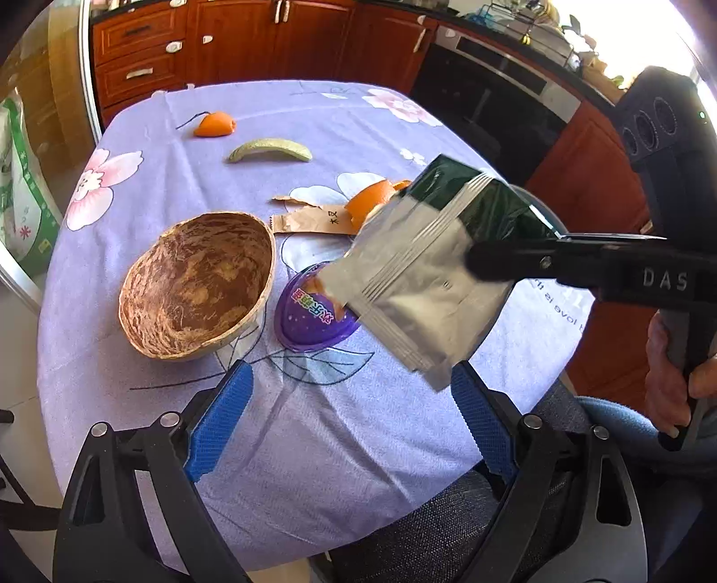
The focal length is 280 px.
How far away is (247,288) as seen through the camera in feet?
0.522

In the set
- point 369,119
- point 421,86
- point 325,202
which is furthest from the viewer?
point 421,86

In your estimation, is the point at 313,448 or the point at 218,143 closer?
the point at 313,448

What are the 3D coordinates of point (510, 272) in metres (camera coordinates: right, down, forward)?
(0.075, -0.009, 0.113)

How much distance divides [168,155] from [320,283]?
23.9 centimetres

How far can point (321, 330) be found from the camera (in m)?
0.155

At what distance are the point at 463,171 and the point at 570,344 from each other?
0.693 ft

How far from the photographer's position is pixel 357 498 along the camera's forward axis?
0.118m

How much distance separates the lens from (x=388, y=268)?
0.437 ft

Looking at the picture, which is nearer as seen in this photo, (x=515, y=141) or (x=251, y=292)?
(x=251, y=292)

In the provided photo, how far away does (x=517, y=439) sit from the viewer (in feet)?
0.200

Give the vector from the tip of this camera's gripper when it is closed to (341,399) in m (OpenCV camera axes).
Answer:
(-0.005, 0.027, 0.018)

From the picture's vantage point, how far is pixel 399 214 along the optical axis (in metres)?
0.145

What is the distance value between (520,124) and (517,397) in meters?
0.813

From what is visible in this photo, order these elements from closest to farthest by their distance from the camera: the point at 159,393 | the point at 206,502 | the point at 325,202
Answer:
the point at 206,502
the point at 159,393
the point at 325,202

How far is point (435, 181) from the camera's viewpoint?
142 millimetres

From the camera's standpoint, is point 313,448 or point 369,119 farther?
point 369,119

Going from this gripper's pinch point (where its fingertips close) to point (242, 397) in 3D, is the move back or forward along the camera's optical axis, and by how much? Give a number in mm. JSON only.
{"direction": "back", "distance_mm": 32}

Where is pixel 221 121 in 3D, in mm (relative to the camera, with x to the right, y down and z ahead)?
(-147, -194, 247)

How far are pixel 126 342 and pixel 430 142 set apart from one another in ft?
1.442

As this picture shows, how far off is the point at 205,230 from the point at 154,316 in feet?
0.219

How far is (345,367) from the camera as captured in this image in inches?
6.29

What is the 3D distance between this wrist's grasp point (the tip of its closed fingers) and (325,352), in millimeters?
35

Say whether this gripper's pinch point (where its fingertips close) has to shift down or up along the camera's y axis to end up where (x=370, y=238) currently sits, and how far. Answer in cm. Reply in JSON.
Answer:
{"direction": "up", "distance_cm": 6.3}

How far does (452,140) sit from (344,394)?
17.36 inches

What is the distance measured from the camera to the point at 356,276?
5.55 inches

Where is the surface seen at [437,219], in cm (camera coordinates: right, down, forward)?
(4.4, -3.6, 13.0)
